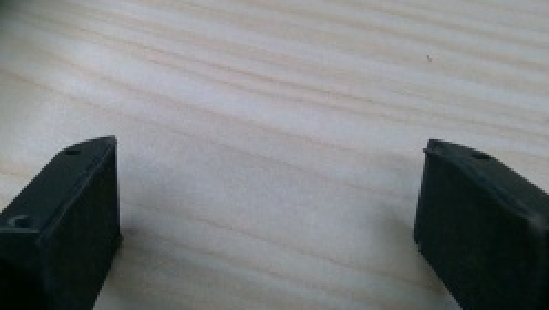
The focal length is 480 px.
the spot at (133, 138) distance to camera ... 11 centimetres
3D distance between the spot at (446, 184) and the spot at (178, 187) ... 6 centimetres
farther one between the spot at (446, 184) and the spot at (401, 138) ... The spot at (401, 138)
